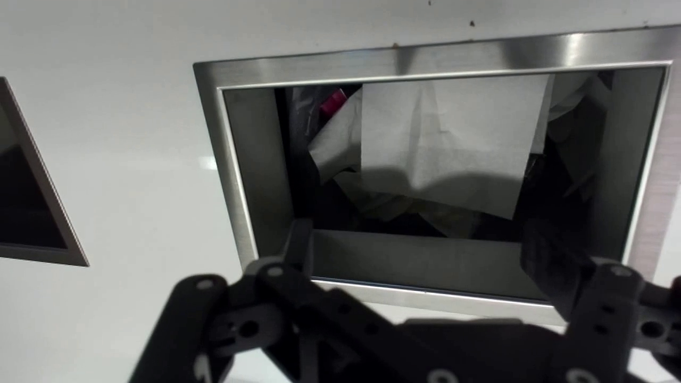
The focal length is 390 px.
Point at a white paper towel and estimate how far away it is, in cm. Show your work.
Location: (452, 133)
Edges: (361, 143), (532, 147)
Size in pixels = sqrt((532 - 361)^2 + (147 - 143)^2) = 171 px
Physical size: about 14.7 cm
Distance from the camera = focal length * physical size / size in pixels = 390 * 14.7 / 171 = 33.5 cm
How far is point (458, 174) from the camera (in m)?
0.361
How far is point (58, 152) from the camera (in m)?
0.348
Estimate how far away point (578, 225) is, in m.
0.305
